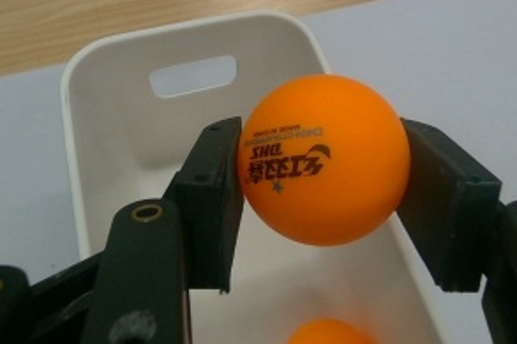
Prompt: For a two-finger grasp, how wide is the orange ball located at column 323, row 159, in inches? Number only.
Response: 1.5

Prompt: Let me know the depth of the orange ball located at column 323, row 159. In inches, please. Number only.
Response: 3.1

